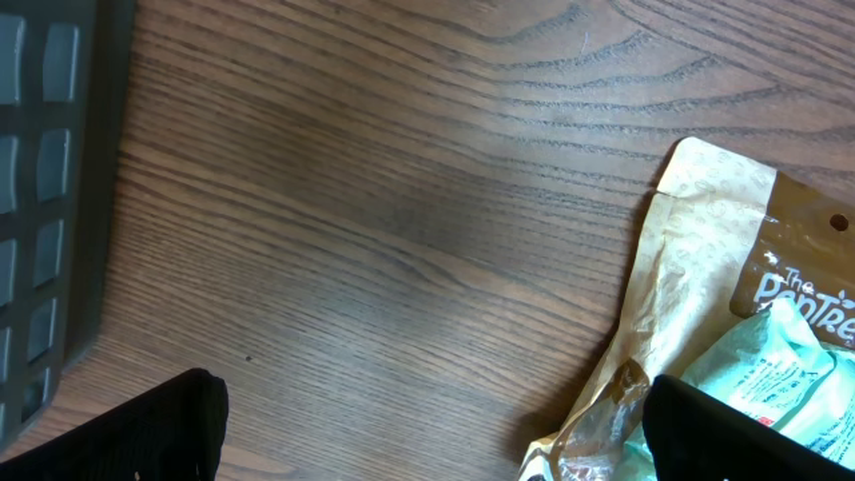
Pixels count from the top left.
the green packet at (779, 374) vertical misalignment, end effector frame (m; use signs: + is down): 0.042
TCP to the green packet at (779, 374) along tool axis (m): 0.050
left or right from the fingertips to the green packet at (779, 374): right
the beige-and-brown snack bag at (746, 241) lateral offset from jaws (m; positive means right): 0.139
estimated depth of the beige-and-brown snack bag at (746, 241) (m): 0.187
